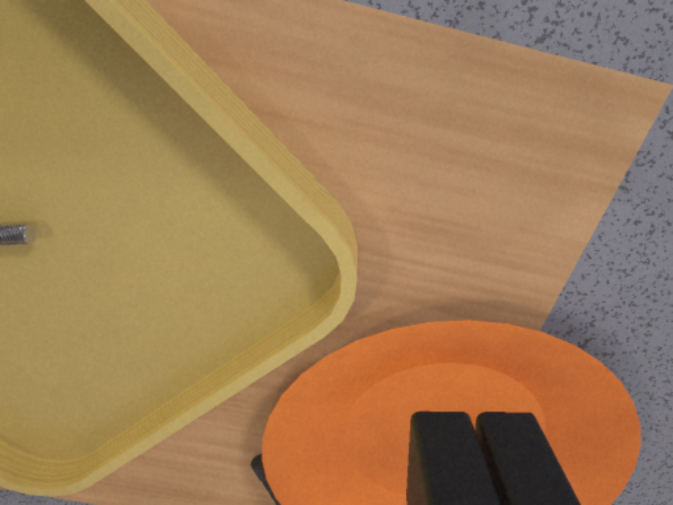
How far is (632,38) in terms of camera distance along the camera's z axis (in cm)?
19.9

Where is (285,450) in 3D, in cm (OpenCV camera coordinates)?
(-2.4, 9.2, 28.8)

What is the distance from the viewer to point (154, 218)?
0.237m

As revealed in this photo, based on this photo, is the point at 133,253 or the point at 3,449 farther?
the point at 3,449

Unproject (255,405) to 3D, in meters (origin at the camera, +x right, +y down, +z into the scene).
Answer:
(-0.039, 0.073, 0.296)

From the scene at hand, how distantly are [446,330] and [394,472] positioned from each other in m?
0.108

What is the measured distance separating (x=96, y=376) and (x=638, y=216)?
0.241 meters

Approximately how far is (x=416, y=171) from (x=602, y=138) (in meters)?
0.066

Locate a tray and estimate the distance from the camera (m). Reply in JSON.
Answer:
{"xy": [142, 242], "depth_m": 0.243}

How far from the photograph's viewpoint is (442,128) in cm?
21.7

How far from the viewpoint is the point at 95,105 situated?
21.3 cm

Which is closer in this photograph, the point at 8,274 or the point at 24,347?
the point at 8,274

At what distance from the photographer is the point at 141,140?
0.219 metres

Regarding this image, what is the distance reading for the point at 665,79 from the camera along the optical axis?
20.5 cm

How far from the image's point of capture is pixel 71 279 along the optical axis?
0.834ft

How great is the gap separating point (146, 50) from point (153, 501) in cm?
25.5

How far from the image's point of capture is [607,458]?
0.933 feet

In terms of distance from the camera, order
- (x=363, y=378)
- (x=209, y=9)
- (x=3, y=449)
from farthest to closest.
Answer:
(x=3, y=449), (x=363, y=378), (x=209, y=9)

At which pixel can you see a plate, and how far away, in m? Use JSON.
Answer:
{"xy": [443, 368], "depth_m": 0.274}
